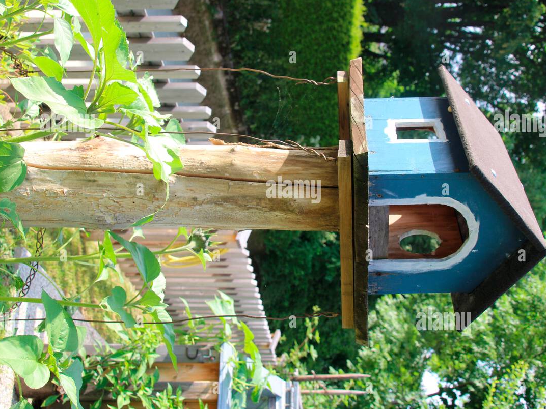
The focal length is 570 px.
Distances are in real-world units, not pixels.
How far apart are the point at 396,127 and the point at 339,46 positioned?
559 centimetres

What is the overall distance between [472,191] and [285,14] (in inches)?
236

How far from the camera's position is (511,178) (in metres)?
2.40

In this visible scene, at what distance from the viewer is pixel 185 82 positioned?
484 cm

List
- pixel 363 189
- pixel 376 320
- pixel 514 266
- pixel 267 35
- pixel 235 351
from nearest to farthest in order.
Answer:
pixel 363 189 → pixel 514 266 → pixel 235 351 → pixel 267 35 → pixel 376 320

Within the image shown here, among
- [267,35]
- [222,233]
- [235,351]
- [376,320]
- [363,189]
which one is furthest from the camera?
[376,320]

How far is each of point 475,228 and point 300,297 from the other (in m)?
7.82

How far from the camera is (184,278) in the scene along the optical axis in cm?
543

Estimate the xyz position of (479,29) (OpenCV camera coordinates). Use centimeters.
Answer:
(412, -350, 1126)

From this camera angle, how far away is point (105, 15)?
4.86 feet

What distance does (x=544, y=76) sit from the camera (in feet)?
33.0

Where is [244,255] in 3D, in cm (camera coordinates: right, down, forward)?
(-25, 46, 506)

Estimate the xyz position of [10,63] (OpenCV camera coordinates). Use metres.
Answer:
(-1.56, -0.84, 3.46)

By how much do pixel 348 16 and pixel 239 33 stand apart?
1452 mm

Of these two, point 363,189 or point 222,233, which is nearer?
point 363,189

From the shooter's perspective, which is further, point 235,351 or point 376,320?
point 376,320

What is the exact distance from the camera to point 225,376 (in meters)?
4.10

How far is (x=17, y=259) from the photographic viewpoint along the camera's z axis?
2.19 m

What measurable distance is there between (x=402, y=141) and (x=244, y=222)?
0.67 metres

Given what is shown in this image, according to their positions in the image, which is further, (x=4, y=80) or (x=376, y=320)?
(x=376, y=320)

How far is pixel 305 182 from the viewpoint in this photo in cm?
207

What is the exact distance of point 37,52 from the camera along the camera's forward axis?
3208mm

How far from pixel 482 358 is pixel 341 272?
6747 mm
